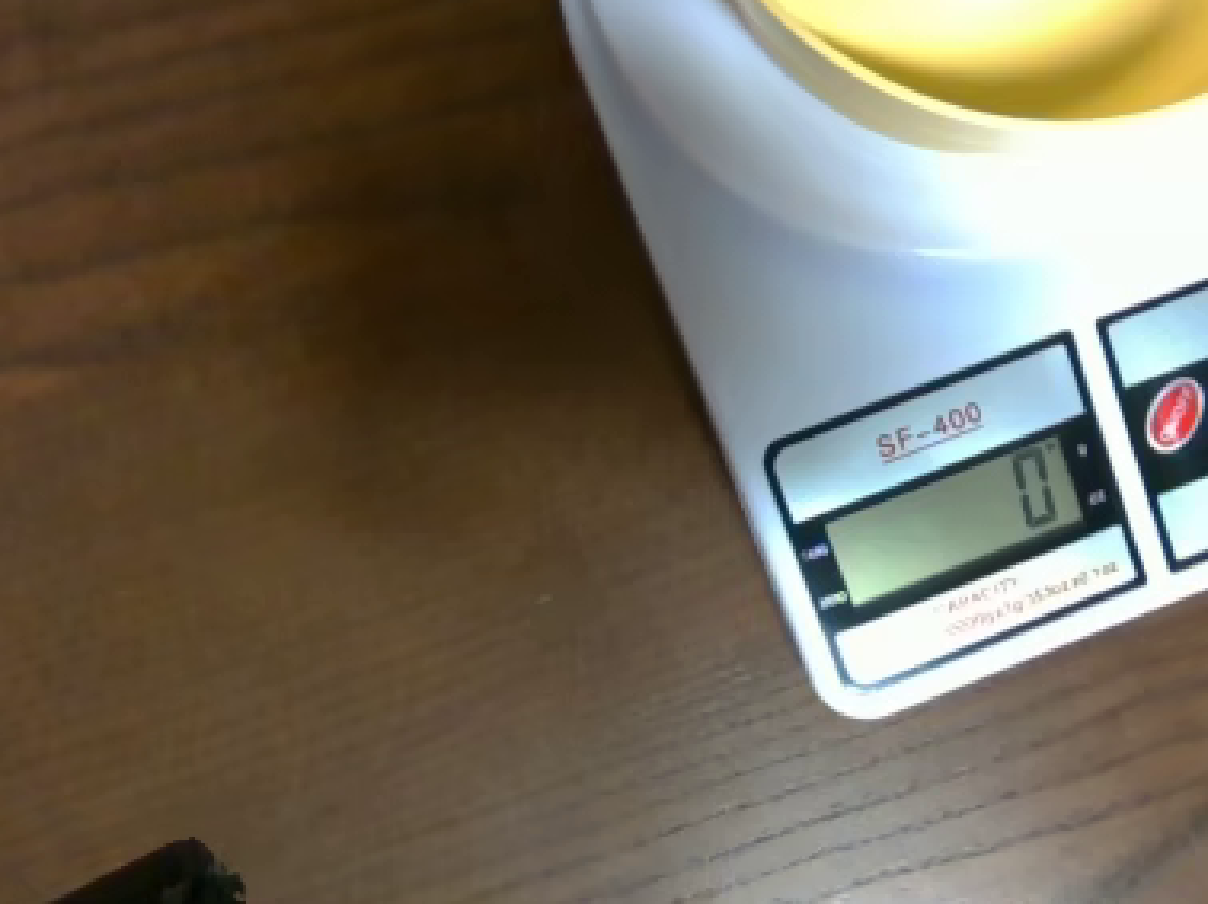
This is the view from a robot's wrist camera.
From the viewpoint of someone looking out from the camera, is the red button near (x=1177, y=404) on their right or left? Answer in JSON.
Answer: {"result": "right"}
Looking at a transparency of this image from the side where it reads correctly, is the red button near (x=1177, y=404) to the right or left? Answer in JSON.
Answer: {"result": "right"}
